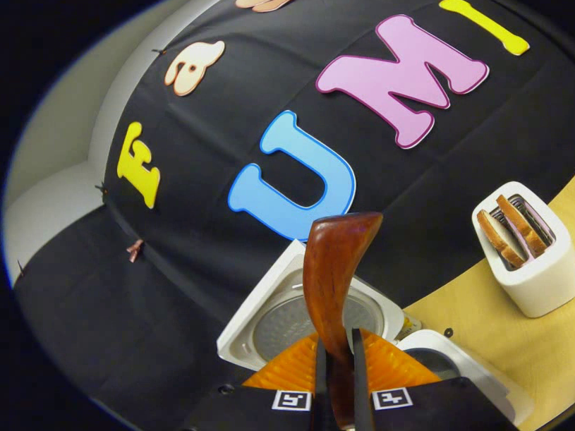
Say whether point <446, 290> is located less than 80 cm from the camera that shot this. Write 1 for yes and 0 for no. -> 1
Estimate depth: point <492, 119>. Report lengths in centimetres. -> Close to 30 cm.
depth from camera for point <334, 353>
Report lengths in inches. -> 4 in.
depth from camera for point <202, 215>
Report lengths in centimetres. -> Around 72 cm.
